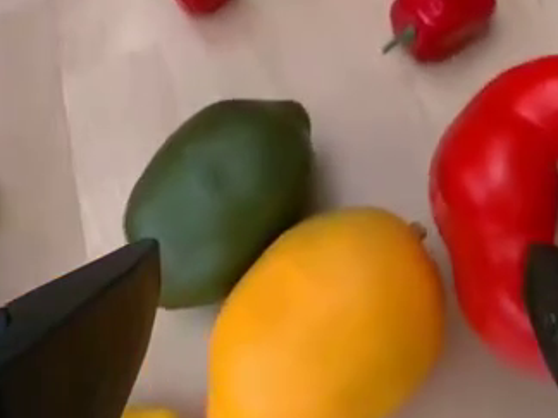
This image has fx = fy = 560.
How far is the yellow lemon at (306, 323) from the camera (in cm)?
14.6
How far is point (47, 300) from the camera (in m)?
0.075
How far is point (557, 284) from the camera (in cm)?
9.3
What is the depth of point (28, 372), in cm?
6.4
